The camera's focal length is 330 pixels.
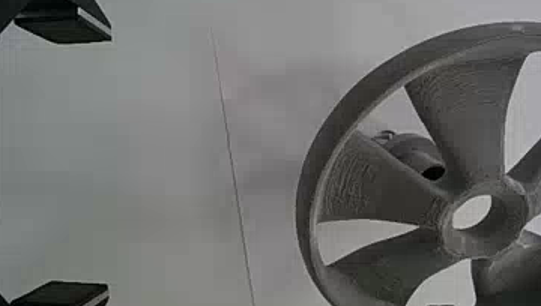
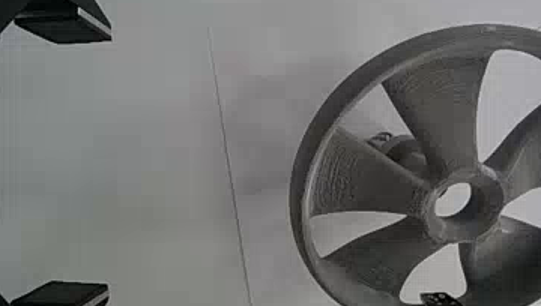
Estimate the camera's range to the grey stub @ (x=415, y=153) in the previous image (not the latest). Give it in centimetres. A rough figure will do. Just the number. 33
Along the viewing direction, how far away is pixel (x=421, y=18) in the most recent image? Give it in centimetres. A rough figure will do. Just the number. 38
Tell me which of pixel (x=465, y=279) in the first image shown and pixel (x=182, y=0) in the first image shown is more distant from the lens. pixel (x=465, y=279) in the first image shown
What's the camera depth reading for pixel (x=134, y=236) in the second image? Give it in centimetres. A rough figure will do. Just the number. 42
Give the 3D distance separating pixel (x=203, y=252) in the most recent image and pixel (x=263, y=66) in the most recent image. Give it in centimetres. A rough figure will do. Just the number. 26
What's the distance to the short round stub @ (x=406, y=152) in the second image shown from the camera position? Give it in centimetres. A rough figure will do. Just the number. 33
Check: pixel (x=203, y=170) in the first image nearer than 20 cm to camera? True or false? False.
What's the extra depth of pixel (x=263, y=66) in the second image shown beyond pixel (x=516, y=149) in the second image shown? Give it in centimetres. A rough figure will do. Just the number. 10
